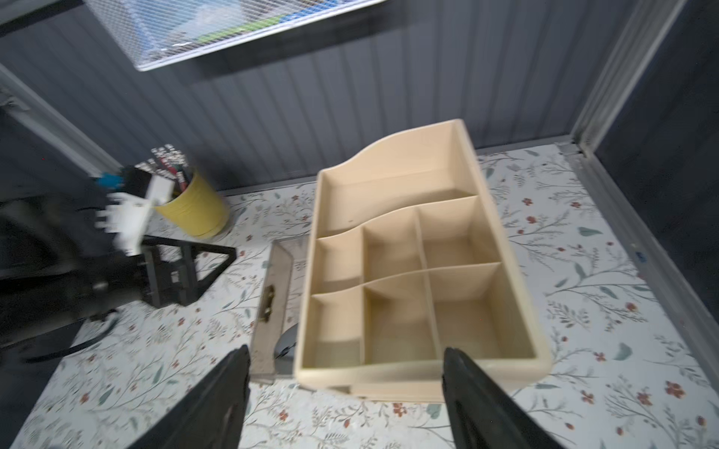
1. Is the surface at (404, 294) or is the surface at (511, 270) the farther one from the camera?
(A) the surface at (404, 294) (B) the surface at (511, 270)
(A)
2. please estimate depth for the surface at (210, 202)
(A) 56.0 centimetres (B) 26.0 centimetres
(A)
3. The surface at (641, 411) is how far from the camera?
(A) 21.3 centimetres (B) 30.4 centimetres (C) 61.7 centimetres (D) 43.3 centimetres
(B)
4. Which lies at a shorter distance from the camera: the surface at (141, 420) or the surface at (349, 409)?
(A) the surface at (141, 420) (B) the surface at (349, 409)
(B)
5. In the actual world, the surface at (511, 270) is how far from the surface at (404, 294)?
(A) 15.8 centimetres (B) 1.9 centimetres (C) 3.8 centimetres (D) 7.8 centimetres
(D)
